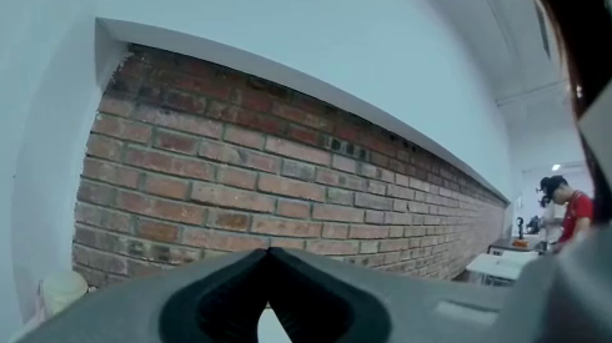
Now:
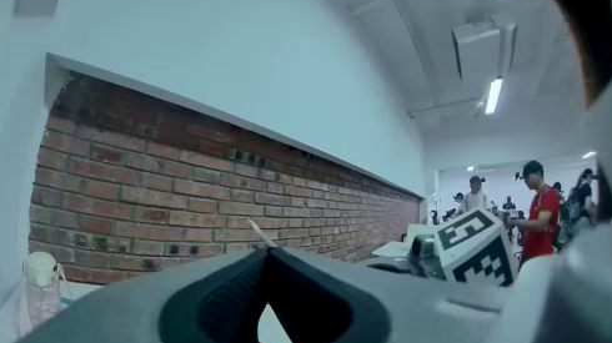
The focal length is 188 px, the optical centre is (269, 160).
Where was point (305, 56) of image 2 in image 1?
[397, 26]
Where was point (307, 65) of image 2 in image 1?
[402, 36]
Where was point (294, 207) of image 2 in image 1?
[396, 212]
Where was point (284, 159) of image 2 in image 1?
[385, 150]
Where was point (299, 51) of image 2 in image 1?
[390, 20]
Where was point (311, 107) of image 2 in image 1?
[415, 85]
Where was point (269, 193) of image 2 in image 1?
[370, 194]
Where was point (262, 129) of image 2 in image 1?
[369, 108]
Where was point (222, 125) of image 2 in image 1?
[315, 106]
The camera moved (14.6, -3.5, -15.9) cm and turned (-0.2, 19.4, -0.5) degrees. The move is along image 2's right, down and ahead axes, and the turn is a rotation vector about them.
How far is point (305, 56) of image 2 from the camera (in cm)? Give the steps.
Match in image 1: (397, 26)
Lens distortion: too large to triangulate
Estimated depth ~ 100.3 cm
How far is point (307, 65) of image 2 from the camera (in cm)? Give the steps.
Match in image 1: (402, 36)
Lens distortion: too large to triangulate
Estimated depth ~ 100.4 cm
